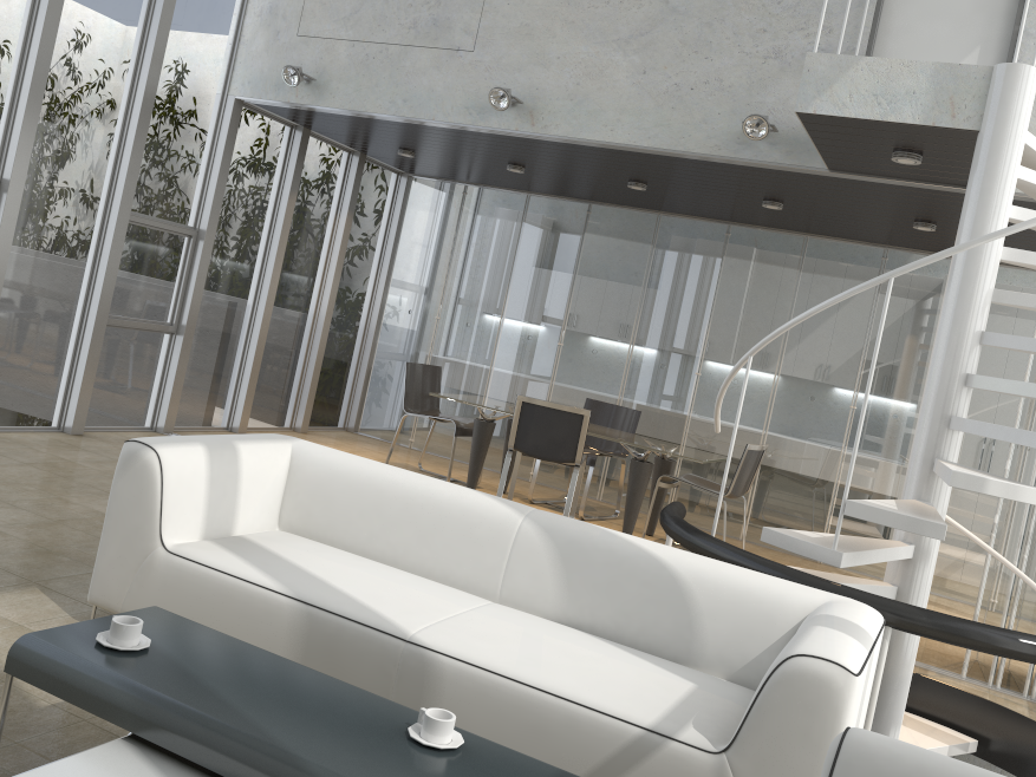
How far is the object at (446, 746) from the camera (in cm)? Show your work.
Endpoints: (407, 733), (464, 742)
Real span ~ 13.6 cm
Span in pixels = sqrt((464 - 407)**2 + (742 - 733)**2) = 58 px
Focal length ~ 1050 px
Depth = focal length * real span / span in pixels = 1050 * 13.6 / 58 = 246.2 cm
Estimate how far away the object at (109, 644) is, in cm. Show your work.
Endpoints: (95, 640), (151, 644)
Real span ~ 14.0 cm
Span in pixels = sqrt((151 - 95)**2 + (644 - 640)**2) = 56 px
Depth = focal length * real span / span in pixels = 1050 * 14.0 / 56 = 262.5 cm
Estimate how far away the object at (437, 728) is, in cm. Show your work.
Endpoints: (417, 721), (455, 721)
Real span ~ 8.9 cm
Span in pixels = 455 - 417 = 38 px
Depth = focal length * real span / span in pixels = 1050 * 8.9 / 38 = 245.9 cm
